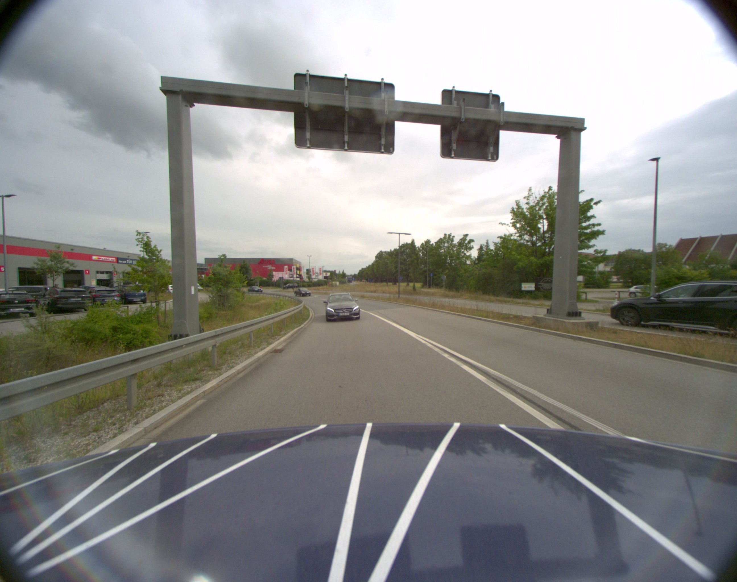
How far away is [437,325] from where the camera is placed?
11.1m

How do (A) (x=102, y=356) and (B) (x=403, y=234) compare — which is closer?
(A) (x=102, y=356)

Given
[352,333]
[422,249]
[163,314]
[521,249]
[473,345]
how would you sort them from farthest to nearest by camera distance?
[422,249] > [521,249] > [163,314] > [352,333] > [473,345]

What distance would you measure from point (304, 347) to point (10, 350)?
1053cm

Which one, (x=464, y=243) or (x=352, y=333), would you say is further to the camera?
(x=464, y=243)

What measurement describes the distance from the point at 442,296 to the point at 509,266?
7.65 meters

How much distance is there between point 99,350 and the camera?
12.6 m

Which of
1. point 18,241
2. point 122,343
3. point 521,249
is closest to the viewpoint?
point 122,343

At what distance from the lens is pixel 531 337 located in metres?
7.89

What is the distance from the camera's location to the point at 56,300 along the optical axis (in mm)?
17329

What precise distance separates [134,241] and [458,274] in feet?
111

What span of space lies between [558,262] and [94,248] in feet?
190

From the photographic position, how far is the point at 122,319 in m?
14.2

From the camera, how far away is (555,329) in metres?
8.27

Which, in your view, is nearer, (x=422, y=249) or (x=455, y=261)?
(x=455, y=261)

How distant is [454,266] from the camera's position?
36609 millimetres

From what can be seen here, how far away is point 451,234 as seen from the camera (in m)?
38.3

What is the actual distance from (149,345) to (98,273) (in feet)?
133

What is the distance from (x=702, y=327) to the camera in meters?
7.38

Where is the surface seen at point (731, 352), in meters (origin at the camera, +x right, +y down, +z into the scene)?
(7.27, 1.18, 5.20)

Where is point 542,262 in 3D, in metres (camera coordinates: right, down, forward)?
(14.53, -2.63, 21.75)

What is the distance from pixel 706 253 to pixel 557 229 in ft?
344

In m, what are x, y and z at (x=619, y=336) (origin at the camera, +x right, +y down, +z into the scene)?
(7.29, 1.25, 7.54)
